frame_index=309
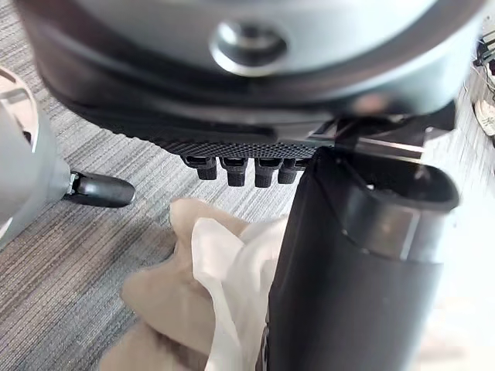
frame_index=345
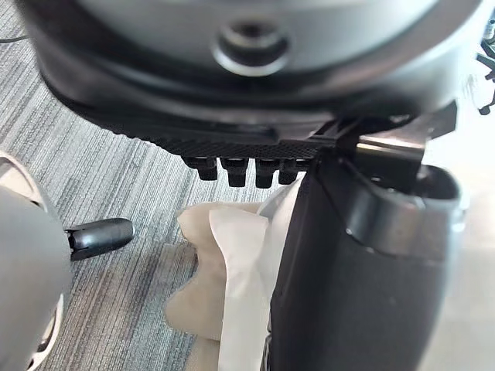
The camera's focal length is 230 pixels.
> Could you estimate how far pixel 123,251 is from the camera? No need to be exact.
512 mm.
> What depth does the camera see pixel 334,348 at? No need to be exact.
52 mm.
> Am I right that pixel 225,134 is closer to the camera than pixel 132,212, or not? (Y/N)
Y.
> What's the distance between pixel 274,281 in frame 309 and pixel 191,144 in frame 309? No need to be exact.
52 mm.
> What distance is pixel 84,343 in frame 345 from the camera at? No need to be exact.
458 mm.
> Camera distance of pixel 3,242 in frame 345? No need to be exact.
111 mm.
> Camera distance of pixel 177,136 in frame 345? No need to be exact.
69 mm.
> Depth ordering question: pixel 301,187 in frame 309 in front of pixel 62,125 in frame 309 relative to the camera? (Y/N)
Y.
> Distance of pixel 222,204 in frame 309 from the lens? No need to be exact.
641 mm.
